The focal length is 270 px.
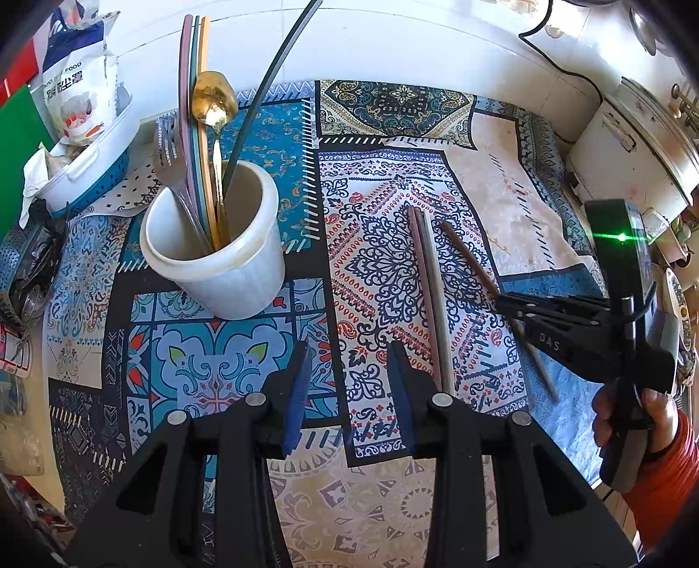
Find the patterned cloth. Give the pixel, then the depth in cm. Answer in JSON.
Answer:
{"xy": [503, 175], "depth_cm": 31.3}

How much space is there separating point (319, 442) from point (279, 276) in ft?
0.427

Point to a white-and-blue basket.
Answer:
(92, 162)

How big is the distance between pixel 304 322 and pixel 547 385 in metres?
0.244

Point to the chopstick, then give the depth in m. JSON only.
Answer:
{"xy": [472, 258], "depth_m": 0.249}

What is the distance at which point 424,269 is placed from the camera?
0.238 m

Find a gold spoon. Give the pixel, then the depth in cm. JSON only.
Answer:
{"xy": [215, 102], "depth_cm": 12.8}

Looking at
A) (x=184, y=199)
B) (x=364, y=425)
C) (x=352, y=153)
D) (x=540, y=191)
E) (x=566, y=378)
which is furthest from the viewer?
(x=540, y=191)

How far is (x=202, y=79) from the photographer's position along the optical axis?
117 millimetres

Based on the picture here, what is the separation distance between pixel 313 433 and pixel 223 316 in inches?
4.42

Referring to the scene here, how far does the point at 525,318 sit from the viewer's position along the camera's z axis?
0.508 feet

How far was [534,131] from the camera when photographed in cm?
33.0

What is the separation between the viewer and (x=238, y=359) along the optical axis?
0.188 m

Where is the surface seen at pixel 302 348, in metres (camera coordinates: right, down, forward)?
(-0.021, 0.030, 0.115)

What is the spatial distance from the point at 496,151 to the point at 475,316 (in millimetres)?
303

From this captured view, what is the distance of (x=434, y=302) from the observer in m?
0.225

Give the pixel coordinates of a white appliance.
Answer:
(625, 144)

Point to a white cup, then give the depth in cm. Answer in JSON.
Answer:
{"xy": [219, 262], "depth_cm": 12.4}

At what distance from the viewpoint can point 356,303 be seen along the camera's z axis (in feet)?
0.723

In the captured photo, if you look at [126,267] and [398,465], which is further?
[126,267]

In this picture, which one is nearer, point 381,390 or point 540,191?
point 381,390

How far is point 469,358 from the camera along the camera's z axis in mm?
207

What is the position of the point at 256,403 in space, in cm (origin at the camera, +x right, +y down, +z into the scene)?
(-3.0, 4.0, 7.7)
